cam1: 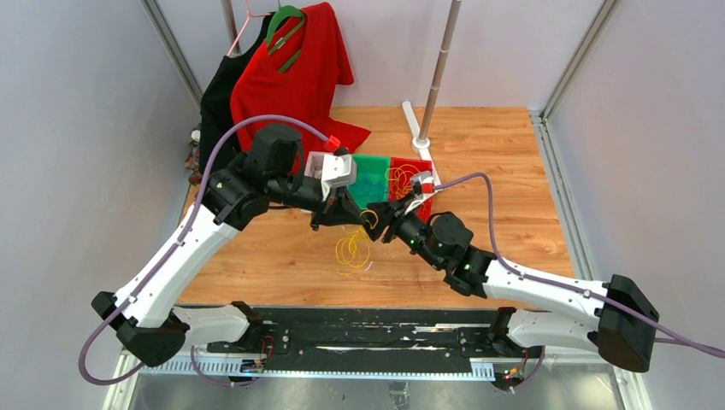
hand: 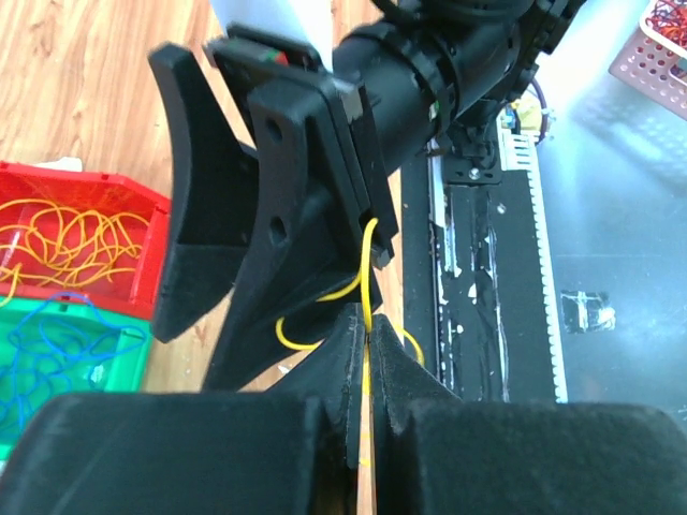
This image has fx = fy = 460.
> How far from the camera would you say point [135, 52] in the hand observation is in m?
about 0.572 m
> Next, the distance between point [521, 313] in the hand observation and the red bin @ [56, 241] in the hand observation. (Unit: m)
about 0.487 m
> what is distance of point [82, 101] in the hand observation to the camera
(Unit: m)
about 0.545 m
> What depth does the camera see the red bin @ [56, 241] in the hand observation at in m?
about 0.484 m
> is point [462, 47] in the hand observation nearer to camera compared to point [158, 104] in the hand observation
yes
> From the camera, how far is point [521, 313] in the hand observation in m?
about 0.484 m
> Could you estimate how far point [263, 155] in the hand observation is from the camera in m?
about 0.144 m
